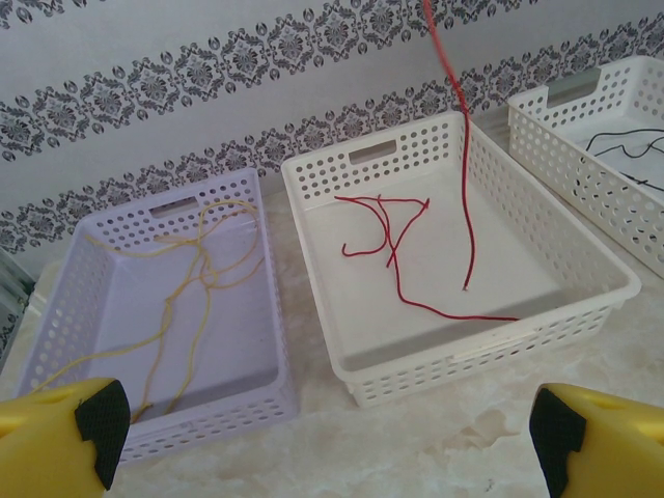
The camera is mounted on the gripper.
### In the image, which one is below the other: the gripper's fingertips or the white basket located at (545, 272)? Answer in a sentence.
In the image, the gripper's fingertips are below the white basket located at (545, 272).

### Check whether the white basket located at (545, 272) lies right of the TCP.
yes

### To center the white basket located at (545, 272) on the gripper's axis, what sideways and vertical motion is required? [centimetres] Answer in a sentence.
It's 23.1 centimeters right and 13.7 centimeters down.

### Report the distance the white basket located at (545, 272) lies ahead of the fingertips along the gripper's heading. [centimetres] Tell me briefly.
31.2 centimeters or so.

